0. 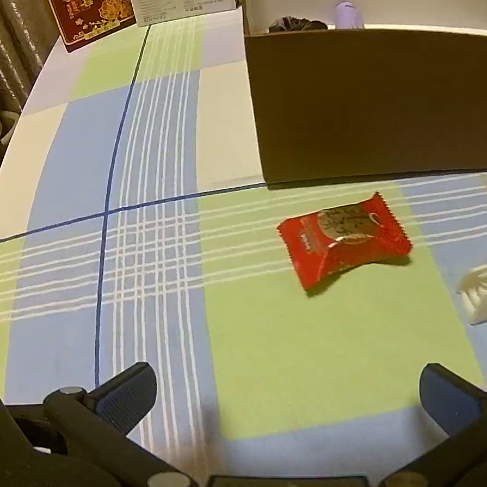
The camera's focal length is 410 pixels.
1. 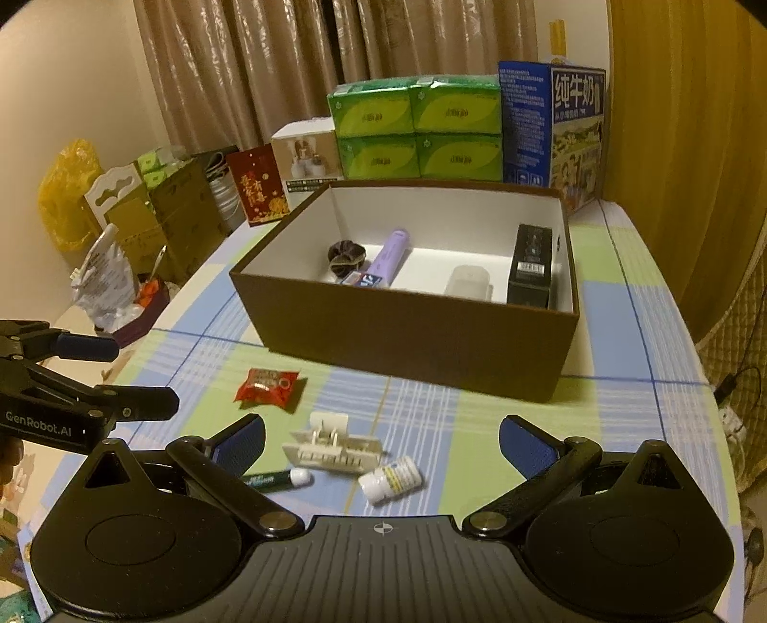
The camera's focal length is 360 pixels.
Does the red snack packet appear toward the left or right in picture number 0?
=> right
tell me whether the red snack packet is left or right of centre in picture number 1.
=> left
